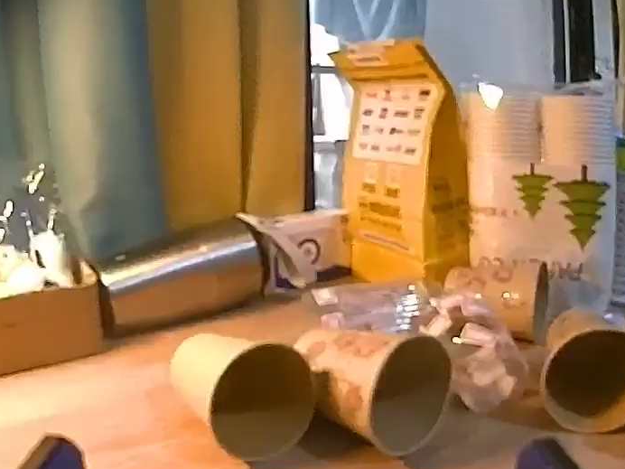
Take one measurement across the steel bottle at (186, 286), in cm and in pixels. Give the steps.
True size ≈ 7.9 cm
Opposite edges: (171, 239), (197, 319)
Size in pixels = √((197 - 171)² + (319 - 239)²) = 84 px
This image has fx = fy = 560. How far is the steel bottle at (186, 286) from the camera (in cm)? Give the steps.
Distance = focal length · true size / size in pixels = 560 · 7.9 / 84 = 52.7 cm
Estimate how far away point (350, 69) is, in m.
0.56
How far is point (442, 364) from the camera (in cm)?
32.8
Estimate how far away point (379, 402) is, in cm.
35.0
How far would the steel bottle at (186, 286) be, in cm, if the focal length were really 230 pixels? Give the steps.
Distance = focal length · true size / size in pixels = 230 · 7.9 / 84 = 21.6 cm
